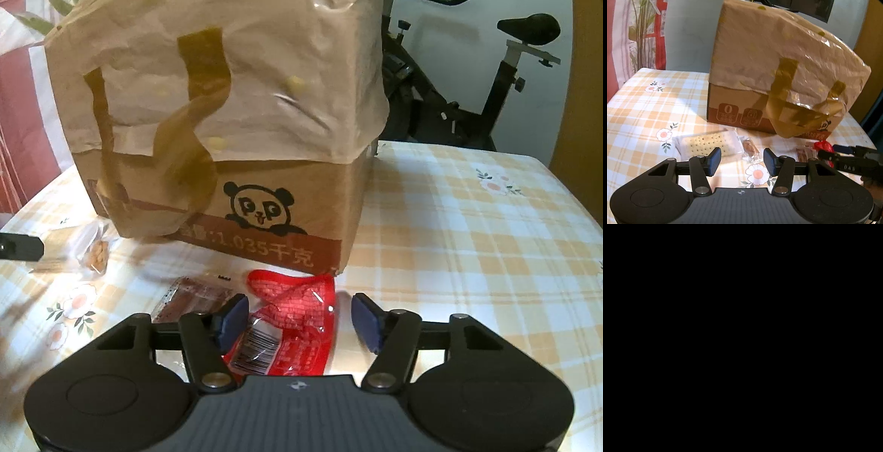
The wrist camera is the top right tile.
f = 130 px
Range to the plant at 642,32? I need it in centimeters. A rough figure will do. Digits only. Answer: 34
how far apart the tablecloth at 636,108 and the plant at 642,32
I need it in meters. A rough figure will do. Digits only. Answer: 0.35
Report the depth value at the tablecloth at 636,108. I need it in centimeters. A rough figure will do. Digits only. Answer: 23
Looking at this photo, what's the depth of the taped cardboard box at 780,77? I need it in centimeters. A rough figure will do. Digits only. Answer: 20
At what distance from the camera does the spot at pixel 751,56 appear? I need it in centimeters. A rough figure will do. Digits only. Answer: 18
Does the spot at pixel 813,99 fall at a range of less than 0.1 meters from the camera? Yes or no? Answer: no
